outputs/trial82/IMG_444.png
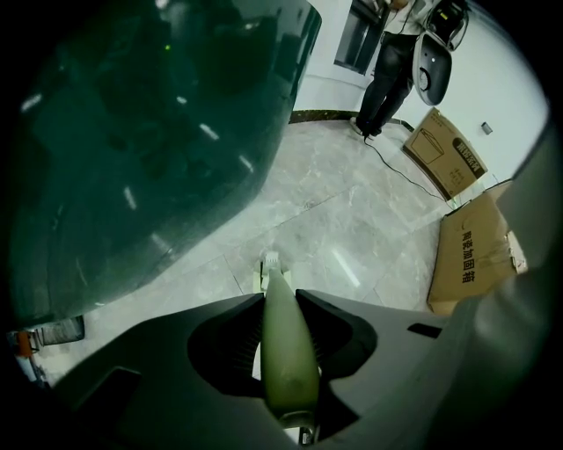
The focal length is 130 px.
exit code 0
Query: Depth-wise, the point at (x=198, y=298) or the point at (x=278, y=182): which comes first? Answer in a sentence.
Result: That's the point at (x=198, y=298).
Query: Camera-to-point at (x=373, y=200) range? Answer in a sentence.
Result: It's roughly 23 inches from the lens.
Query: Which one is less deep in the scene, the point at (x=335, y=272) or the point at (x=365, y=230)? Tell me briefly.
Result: The point at (x=335, y=272), it seems.
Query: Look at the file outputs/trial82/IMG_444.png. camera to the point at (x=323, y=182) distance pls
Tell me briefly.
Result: Roughly 23 inches from the viewpoint.
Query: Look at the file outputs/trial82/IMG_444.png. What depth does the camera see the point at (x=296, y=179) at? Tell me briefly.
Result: Roughly 23 inches.
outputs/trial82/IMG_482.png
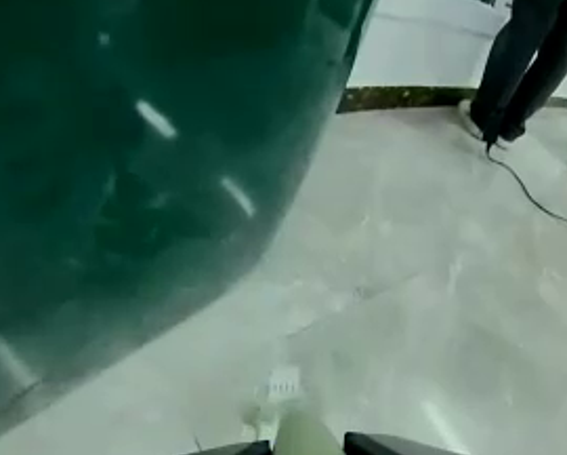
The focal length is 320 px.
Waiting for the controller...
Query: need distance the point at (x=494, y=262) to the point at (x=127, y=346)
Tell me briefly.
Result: Approximately 31 inches.
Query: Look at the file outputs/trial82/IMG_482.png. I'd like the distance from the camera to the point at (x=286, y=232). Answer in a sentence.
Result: Its depth is about 26 inches.
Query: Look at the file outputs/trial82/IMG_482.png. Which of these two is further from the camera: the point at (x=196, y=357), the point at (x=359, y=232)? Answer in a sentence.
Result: My answer is the point at (x=359, y=232).
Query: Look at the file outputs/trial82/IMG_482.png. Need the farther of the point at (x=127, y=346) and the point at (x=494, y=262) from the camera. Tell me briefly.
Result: The point at (x=494, y=262), I'd say.
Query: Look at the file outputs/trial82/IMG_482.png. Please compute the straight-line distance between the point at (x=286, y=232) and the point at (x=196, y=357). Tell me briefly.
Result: Best guess: 12 inches.
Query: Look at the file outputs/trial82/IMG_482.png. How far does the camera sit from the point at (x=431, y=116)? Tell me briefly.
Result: Roughly 45 inches.
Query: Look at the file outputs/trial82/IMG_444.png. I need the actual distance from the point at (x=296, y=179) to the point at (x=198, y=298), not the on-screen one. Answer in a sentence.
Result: I get 23 inches.
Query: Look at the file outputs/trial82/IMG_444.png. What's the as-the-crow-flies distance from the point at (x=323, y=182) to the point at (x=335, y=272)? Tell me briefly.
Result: Around 16 inches, point to point.
